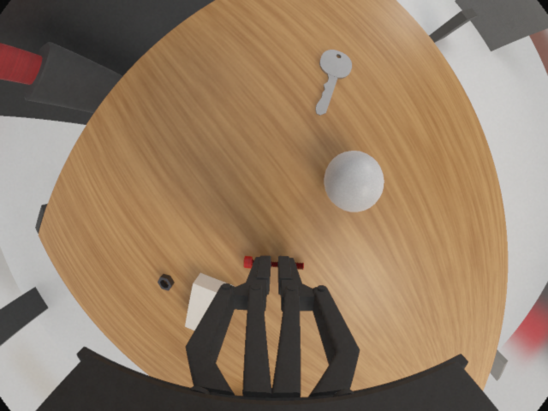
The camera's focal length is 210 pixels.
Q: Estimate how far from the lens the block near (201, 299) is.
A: 5.7 inches.
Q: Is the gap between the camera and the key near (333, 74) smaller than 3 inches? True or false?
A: False.
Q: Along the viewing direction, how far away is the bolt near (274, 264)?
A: 5.8 inches.
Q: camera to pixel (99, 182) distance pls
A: 5.7 inches.
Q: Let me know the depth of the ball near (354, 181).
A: 4.1 inches.
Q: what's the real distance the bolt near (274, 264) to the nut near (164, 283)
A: 4.0 inches.
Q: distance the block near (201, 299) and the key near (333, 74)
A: 7.7 inches.
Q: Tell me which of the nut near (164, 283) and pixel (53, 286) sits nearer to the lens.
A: The nut near (164, 283).
